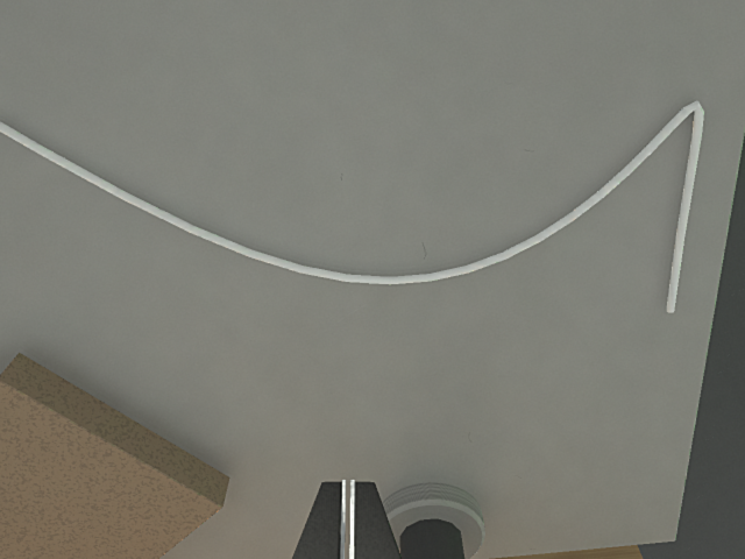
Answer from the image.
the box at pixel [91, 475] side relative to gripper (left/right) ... left
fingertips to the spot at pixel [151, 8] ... 0.294 m
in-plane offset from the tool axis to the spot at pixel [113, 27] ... left: 0.126 m and up: 0.040 m
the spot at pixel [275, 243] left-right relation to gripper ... left
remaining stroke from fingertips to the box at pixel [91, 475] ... 0.239 m
